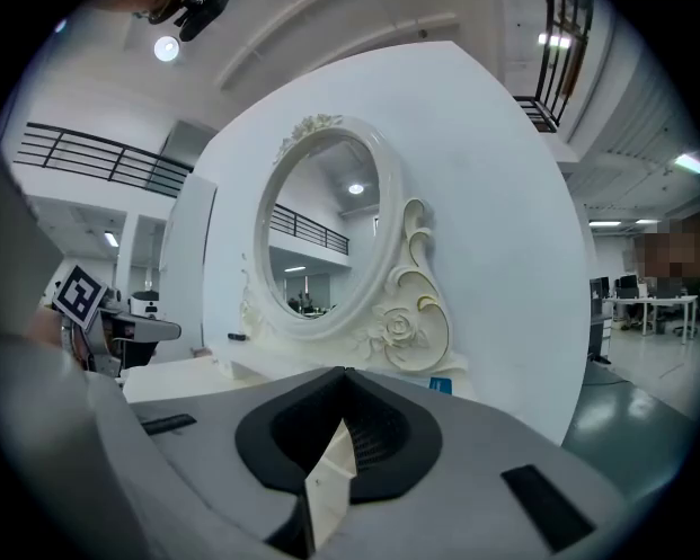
### Compare the depth of point [300, 210] and point [356, 242]; which is closer to the camera? Tell me briefly.
Going with point [356, 242].

### what depth is point [307, 157] at
Tell me briefly.
Depth: 50.0 centimetres.

### Depth ordering question: point [326, 213] in front of point [354, 327] relative to the camera?
nope

### How far apart, point to point, are point [307, 157] and point [354, 327]? Tell me briefly.
Approximately 56.6 centimetres.

### Point [283, 177] is how far from the camera? Tell me briefly.
Depth: 54.3 centimetres.

### How far does point [356, 242] sit from point [326, 213]? Tell me briefly.
About 14.1 centimetres.

